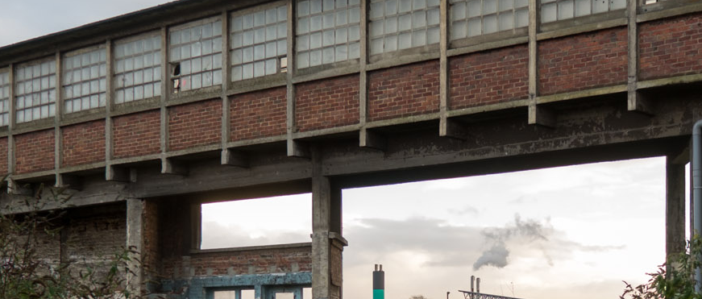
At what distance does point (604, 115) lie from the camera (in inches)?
520

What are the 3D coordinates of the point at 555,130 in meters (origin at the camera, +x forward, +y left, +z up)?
(13.67, -2.54, 0.24)

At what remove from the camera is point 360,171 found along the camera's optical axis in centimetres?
1547

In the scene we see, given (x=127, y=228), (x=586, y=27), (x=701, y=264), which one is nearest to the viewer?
(x=701, y=264)

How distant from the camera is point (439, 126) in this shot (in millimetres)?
14038

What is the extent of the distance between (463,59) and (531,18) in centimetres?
108

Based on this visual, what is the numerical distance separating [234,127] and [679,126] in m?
6.47

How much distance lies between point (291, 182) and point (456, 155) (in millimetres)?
3179

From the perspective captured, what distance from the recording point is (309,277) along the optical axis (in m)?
17.8

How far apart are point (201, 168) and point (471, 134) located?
4782 millimetres

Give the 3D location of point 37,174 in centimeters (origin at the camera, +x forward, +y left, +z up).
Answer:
(1868, 498, -41)

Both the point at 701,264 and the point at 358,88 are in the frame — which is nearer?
the point at 701,264

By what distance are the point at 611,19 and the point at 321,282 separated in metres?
6.00

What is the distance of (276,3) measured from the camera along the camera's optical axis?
1616 cm

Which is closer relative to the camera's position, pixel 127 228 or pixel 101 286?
pixel 101 286

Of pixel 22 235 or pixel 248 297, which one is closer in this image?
pixel 22 235

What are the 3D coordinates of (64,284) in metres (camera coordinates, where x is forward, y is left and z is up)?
(10.18, 2.50, -1.20)

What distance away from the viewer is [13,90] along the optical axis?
63.8ft

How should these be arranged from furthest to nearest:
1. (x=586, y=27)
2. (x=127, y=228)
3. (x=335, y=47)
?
1. (x=127, y=228)
2. (x=335, y=47)
3. (x=586, y=27)

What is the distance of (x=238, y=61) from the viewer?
16.4m

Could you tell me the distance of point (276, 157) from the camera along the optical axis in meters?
16.5

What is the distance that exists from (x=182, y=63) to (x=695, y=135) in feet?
26.7

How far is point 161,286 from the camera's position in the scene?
19.3 meters
